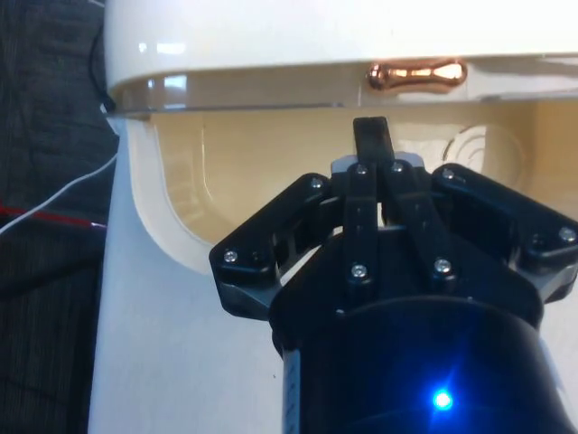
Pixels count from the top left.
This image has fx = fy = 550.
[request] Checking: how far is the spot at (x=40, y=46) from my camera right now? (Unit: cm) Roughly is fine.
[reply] 135 centimeters.
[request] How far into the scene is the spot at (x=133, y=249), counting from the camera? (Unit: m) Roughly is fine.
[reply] 0.55 meters.
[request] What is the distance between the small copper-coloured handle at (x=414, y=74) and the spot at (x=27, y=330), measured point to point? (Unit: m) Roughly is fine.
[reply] 1.46 meters.
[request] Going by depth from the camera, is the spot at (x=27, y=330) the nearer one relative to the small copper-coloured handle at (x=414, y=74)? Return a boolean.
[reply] False
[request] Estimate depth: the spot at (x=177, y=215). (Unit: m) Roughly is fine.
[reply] 0.39 meters.
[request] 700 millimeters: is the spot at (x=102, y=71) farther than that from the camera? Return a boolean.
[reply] True
